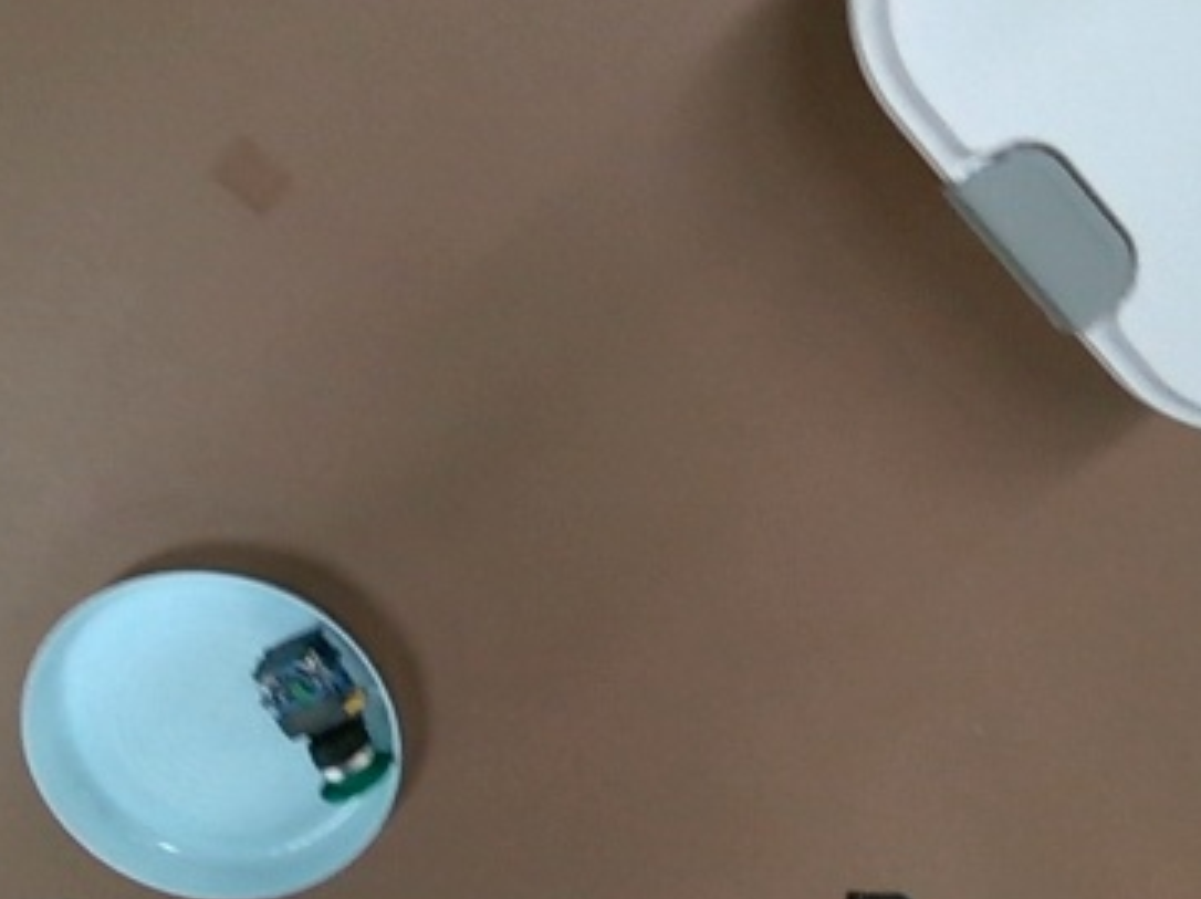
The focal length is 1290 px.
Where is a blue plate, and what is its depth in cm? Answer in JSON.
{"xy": [144, 754], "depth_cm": 64.8}
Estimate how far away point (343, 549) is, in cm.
60.7
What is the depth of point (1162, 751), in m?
0.626
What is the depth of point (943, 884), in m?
0.654
